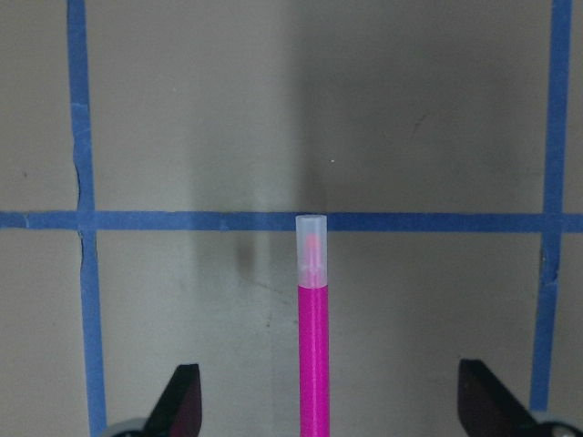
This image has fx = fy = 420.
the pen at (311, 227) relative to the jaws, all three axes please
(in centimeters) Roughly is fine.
0 cm to the left, then 5 cm up, then 5 cm forward
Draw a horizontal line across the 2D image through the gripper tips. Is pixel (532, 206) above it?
yes
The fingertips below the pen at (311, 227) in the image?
yes
